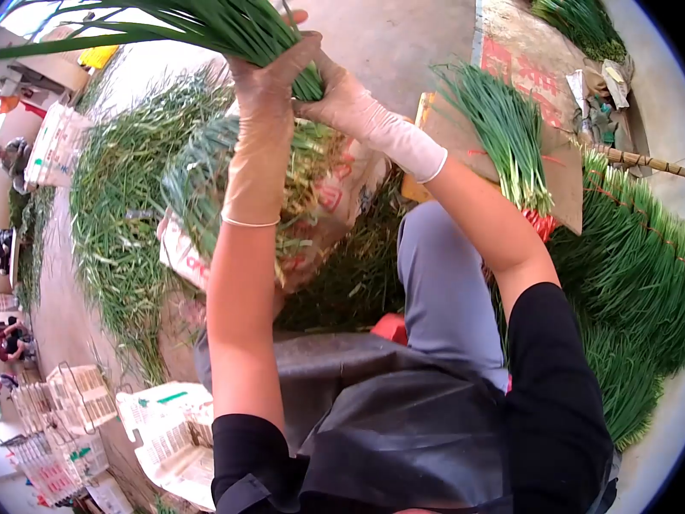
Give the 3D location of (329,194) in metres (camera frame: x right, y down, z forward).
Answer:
(-0.027, -0.135, 0.556)

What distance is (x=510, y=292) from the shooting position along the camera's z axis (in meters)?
0.265

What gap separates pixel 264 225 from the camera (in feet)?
0.862

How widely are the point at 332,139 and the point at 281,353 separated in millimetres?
455

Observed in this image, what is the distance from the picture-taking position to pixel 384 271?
0.740 metres

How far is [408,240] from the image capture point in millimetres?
411

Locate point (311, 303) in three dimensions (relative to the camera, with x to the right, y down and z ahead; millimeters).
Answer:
(-86, 131, 728)

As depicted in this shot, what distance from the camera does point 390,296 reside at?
0.743 meters

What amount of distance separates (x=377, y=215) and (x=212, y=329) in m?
0.696

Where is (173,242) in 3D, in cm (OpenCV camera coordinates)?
(-43.8, -3.8, 58.0)

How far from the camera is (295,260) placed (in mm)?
608

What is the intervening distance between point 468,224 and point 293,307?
55.9cm

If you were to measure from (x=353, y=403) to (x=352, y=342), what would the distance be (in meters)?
0.188

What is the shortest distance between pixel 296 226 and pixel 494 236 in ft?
1.285

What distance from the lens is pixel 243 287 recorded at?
0.868ft

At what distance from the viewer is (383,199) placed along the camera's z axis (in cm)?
87.6

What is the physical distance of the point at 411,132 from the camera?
0.844ft
